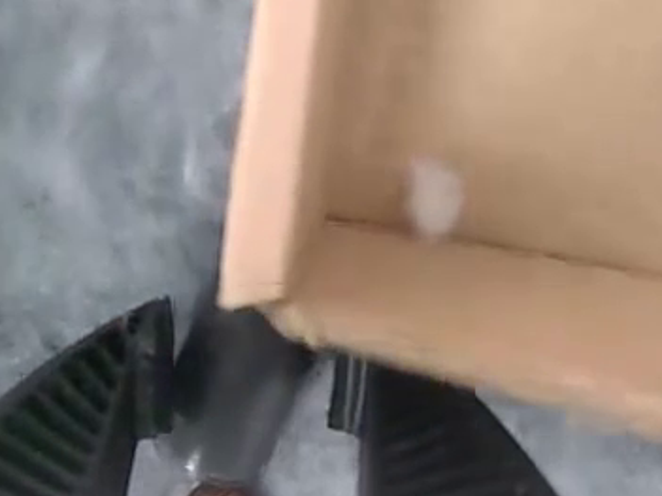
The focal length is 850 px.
Input: Estimate the distance that separates the cardboard box at 281,27 and point 99,366. Use inches.
Output: roughly 2.2 in
Input: Distance from point 529,181 to point 451,395 (inches)?
Output: roughly 1.4 in
Input: Estimate how far from the lens point 451,395 is. Use inches.
Output: roughly 4.5 in
Input: Is the cardboard box at 281,27 in excess of 8.3 in from the lens? (yes/no)
Output: no
Input: Range to point 99,366 (inches)?
Output: roughly 4.5 in
